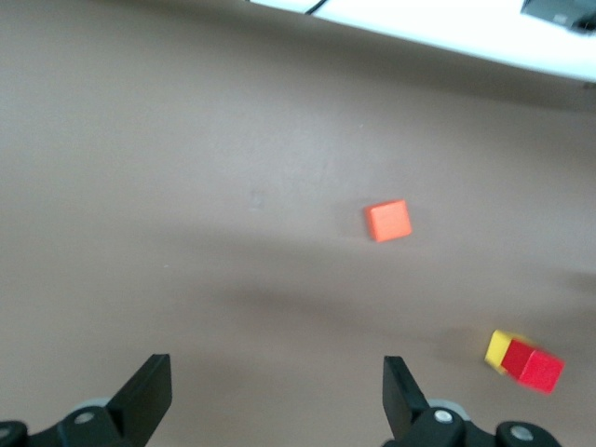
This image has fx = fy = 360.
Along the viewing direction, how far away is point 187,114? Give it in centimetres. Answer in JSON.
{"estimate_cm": 53.4}
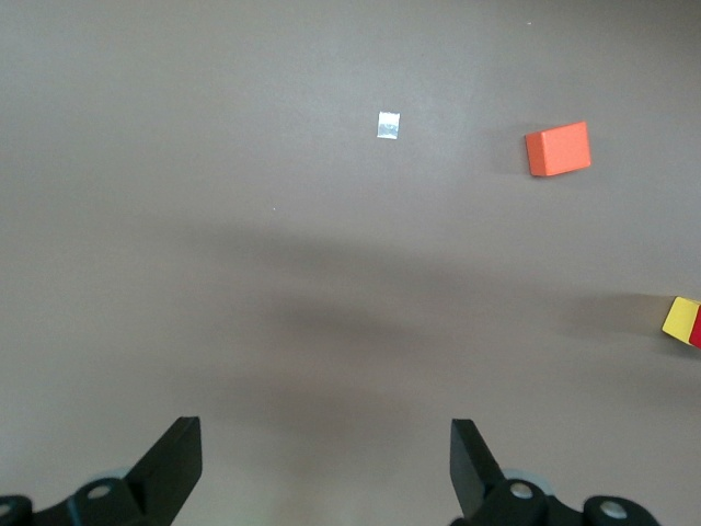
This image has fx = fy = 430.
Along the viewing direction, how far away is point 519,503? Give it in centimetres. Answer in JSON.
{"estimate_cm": 9.9}
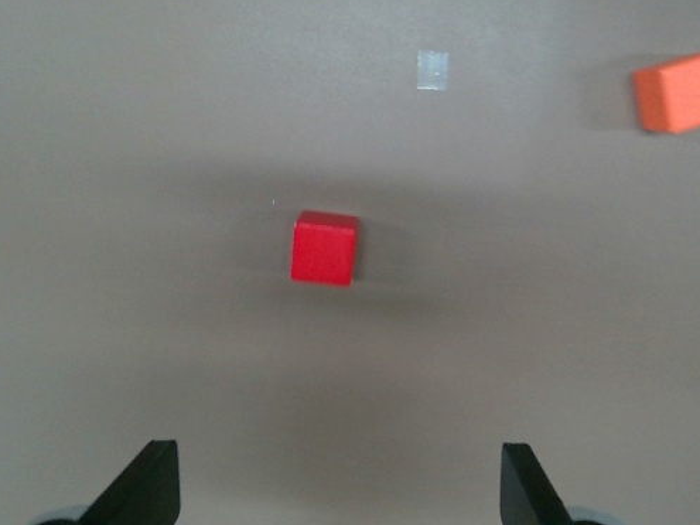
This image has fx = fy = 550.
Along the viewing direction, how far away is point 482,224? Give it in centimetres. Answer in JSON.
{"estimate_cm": 47.4}
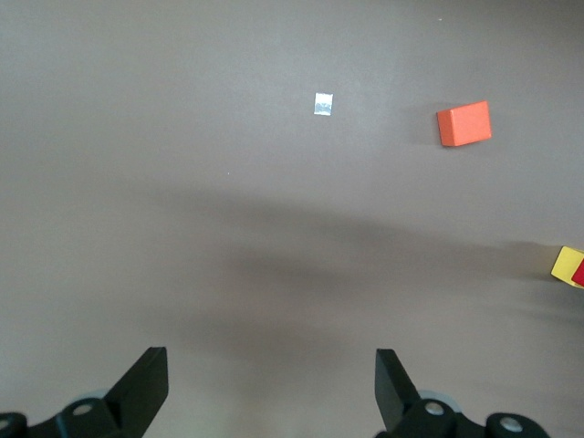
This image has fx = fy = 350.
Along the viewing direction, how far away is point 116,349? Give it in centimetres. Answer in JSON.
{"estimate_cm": 60.9}
